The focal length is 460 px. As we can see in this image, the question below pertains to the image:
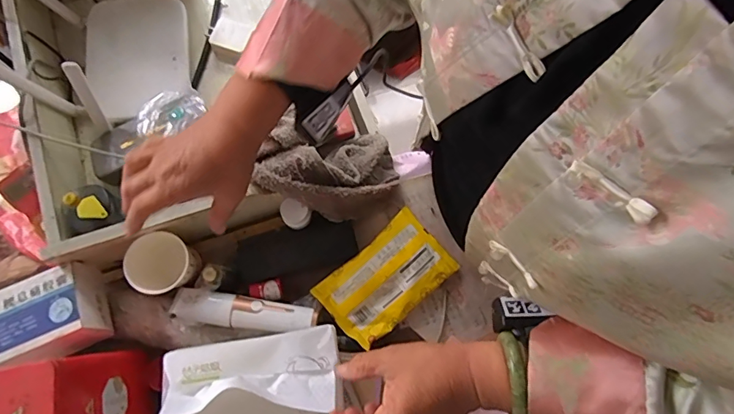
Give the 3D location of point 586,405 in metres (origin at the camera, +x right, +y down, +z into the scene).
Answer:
(0.163, 0.147, 0.341)

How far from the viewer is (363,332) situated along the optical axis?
57.8 cm

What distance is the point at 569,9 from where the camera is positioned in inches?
8.82

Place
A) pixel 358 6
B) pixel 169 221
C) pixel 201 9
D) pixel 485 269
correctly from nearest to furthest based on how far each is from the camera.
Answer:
pixel 358 6 < pixel 485 269 < pixel 169 221 < pixel 201 9

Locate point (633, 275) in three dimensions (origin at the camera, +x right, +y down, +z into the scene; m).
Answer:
(0.144, 0.037, 0.247)

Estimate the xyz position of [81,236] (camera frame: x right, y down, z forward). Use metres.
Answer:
(-0.320, 0.033, 0.514)

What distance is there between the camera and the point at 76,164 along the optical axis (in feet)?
2.043

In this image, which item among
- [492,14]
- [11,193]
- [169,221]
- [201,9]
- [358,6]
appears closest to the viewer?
[492,14]

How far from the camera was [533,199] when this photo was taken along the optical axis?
0.919ft

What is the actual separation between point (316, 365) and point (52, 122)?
18.53 inches

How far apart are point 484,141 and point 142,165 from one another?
32.2 cm

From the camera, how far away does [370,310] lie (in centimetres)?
58.6

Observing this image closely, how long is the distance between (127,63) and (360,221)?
15.15 inches

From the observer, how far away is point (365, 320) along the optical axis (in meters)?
0.584

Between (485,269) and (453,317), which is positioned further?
(453,317)

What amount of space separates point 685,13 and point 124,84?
0.634 metres

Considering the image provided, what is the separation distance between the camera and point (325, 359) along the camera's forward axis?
464 mm

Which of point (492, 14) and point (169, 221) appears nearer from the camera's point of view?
point (492, 14)

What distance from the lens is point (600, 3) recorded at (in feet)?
0.699

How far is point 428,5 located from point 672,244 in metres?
0.218

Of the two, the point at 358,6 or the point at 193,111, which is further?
the point at 193,111

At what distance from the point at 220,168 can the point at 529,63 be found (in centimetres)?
28.6

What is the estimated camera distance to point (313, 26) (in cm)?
39.4
